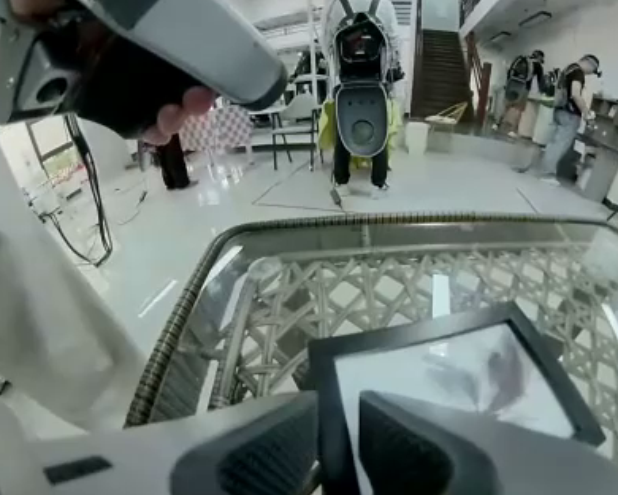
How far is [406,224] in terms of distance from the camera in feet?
0.856

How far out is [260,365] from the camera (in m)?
0.155

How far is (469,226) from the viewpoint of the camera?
252 mm

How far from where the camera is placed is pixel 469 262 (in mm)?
209

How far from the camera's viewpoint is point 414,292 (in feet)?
0.620

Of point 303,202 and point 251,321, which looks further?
point 303,202

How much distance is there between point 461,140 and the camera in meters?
2.745

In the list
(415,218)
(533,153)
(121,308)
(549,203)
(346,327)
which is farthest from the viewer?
(533,153)

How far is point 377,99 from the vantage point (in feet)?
4.253

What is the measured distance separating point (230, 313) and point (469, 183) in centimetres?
257.5

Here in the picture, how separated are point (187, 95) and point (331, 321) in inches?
6.63

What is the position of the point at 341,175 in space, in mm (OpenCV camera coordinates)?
(285, -654, 2123)

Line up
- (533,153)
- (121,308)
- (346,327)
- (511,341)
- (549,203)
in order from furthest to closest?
(533,153)
(549,203)
(121,308)
(346,327)
(511,341)

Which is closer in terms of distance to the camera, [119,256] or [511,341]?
[511,341]

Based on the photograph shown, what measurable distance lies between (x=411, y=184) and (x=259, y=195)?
1401mm

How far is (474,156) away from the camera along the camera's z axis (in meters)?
2.761

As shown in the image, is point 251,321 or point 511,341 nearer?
point 511,341

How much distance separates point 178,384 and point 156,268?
167.0cm

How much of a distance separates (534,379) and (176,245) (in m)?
1.981

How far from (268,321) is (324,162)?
2.839m

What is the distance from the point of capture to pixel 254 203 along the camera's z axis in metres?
2.063

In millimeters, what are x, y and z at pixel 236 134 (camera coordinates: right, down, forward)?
(-904, -1406, 2851)

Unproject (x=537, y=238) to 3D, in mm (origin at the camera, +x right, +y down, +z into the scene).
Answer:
(286, -19, 225)
